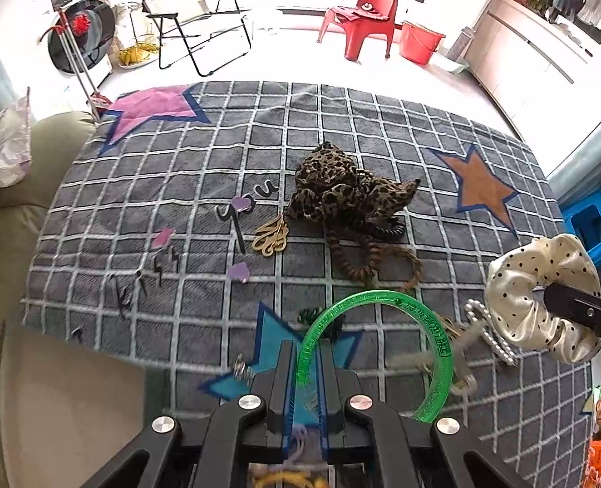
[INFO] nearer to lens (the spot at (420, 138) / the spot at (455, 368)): The spot at (455, 368).
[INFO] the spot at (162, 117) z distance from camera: 332mm.
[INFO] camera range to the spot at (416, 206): 289mm.
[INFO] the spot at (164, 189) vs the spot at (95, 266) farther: The spot at (164, 189).
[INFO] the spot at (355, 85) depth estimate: 1361mm.
